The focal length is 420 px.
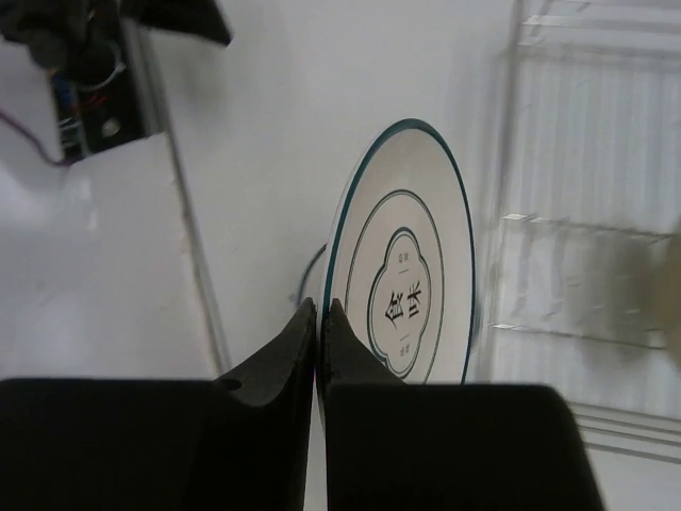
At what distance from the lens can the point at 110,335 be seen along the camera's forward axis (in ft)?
1.470

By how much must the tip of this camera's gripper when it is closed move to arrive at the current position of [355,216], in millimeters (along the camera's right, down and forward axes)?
(12, -34, 13)

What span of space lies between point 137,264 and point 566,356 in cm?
46.0

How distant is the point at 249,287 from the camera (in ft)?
1.466

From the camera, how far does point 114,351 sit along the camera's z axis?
0.445 meters

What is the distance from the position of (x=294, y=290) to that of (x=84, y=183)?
0.901 feet

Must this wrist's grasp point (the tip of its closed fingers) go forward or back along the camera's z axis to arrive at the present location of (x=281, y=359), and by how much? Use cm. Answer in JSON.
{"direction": "back", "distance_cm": 6.0}

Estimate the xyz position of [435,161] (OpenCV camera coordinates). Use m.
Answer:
(0.047, -0.050, 0.206)

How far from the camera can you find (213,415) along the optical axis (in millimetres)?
36

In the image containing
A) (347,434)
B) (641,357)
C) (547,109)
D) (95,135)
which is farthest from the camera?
(95,135)

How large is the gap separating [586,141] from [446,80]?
0.538 feet

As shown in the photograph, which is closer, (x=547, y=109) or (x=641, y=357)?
(x=641, y=357)

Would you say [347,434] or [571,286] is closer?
[347,434]

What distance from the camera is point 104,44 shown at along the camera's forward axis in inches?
18.19

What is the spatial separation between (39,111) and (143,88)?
13.1 cm

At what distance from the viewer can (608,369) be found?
0.409 meters

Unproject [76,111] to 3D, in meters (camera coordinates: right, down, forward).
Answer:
(-0.311, -0.177, 0.484)

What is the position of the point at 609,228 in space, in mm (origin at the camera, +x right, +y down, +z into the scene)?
(277, -35, 427)

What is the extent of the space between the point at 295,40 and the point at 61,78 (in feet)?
0.931

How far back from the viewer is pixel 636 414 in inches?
15.82

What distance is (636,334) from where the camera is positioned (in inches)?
16.18

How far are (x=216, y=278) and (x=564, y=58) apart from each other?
1.484 ft

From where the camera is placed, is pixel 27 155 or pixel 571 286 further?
pixel 27 155

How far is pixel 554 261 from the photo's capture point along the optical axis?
1.399 feet

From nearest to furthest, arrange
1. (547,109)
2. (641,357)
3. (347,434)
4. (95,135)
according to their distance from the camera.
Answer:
(347,434) → (641,357) → (547,109) → (95,135)

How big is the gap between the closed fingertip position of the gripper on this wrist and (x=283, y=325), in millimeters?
299

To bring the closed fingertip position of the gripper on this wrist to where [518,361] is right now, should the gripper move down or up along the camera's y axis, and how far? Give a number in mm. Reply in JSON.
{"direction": "down", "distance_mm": 83}
